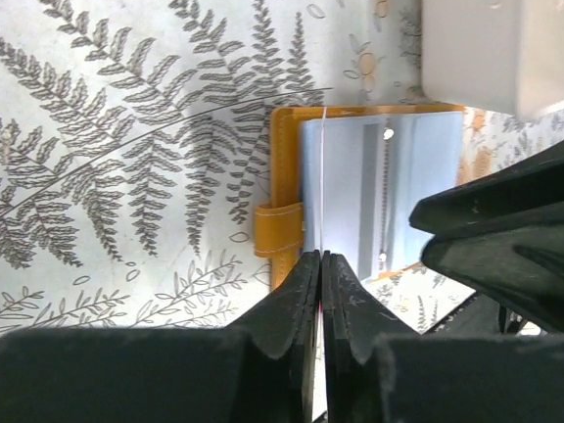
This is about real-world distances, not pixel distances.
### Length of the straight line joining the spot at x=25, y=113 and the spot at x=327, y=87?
Roughly 4.8 inches in a straight line.

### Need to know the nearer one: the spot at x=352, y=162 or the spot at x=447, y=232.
Should be the spot at x=447, y=232.

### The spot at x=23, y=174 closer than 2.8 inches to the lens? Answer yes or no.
No.

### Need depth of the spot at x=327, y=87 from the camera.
Somewhere near 7.9 inches.

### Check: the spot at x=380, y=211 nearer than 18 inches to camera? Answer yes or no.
Yes.

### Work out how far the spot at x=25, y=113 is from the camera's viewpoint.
It's about 5.1 inches away.

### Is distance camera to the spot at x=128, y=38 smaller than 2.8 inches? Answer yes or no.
No.

